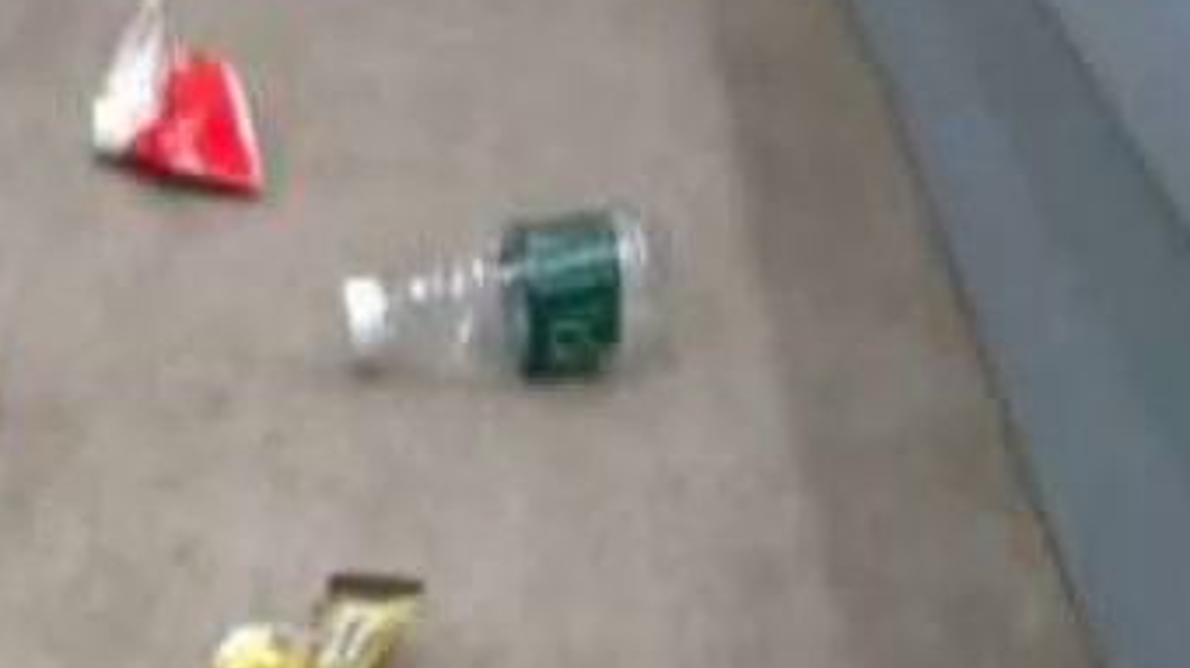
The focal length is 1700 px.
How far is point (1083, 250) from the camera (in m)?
0.81
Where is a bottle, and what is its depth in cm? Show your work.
Position in the image: (547, 306)
Edges: (349, 327), (651, 284)
Span in the image = sqrt((651 - 349)**2 + (327 - 284)**2) = 305 px
Real span ~ 16.3 cm
Distance from the camera = focal length * real span / span in the image = 1700 * 16.3 / 305 = 90.9 cm
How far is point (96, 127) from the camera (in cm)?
109.5
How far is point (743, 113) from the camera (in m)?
1.22
